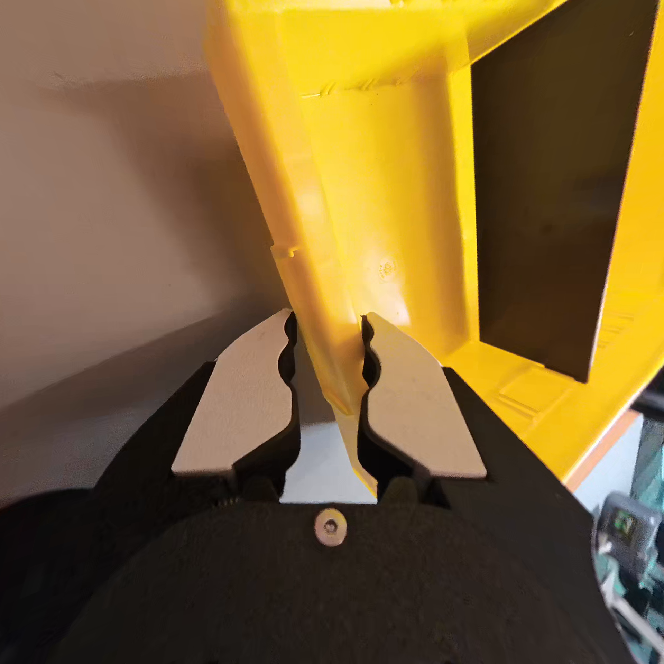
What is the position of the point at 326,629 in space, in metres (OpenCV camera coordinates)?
(-0.001, 0.041, 0.039)

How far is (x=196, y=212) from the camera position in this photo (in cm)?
13.2

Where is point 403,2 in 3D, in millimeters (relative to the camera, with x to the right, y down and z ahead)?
(23, -106, 90)

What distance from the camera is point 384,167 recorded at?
0.150m

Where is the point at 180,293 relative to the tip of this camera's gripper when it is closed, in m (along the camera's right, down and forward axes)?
(-0.073, -0.011, -0.009)

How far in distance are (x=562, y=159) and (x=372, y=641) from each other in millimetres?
204

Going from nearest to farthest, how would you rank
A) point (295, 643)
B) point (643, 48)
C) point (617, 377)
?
point (295, 643)
point (643, 48)
point (617, 377)

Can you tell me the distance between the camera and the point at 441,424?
0.242ft

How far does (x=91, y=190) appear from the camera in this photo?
113 millimetres

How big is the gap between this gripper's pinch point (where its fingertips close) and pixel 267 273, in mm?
43

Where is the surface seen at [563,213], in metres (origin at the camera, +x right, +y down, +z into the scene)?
(0.127, -0.065, 0.153)

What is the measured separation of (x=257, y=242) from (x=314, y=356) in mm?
70

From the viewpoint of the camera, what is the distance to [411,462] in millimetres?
64

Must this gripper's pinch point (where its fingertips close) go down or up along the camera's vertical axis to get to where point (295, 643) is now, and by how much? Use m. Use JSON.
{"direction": "down", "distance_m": 0.050}

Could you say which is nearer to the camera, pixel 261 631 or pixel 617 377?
pixel 261 631

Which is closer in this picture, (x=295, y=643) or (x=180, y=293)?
(x=295, y=643)

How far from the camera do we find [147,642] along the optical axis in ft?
0.123

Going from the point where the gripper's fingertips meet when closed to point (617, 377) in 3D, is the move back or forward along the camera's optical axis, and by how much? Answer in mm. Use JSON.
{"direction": "forward", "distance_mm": 28}

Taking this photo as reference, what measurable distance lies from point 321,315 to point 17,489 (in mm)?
152

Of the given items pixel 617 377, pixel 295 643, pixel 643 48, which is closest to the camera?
pixel 295 643

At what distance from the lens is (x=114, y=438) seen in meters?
0.134

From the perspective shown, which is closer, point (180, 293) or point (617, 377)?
point (180, 293)

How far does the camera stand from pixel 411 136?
15.3 centimetres

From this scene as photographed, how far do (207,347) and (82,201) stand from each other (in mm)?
78

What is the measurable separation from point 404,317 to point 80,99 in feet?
0.596

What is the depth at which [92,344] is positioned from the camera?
0.123m

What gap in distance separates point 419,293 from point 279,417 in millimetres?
141
